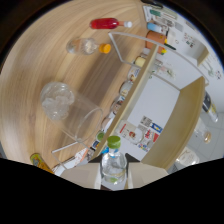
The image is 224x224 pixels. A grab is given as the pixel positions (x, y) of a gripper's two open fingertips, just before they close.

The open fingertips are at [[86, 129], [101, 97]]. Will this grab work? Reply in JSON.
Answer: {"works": false, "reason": "misses"}

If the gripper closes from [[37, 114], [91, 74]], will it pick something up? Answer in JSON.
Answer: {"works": false, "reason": "misses"}

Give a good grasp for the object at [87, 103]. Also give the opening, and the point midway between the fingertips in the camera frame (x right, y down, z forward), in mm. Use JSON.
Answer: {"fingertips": [[60, 137], [92, 96]], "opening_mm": 85, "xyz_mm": [-57, 6, 130]}

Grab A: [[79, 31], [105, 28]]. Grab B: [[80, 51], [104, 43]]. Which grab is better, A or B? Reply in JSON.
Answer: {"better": "B", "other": "misses"}

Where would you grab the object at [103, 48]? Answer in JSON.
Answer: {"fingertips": [[91, 56], [95, 37]]}

